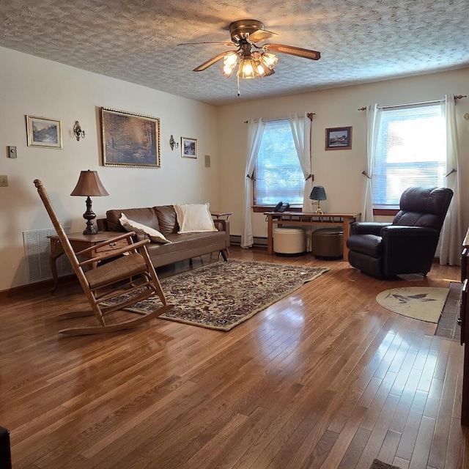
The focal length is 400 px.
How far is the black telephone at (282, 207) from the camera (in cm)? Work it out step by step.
Opposite edges: (274, 207), (289, 207)
Actual size parallel to the image plane ≈ 22.6 cm
Size in the image = 289 - 274 = 15 px
Distance from the camera = focal length × actual size / size in the image = 400 × 22.6 / 15 = 602.7 cm
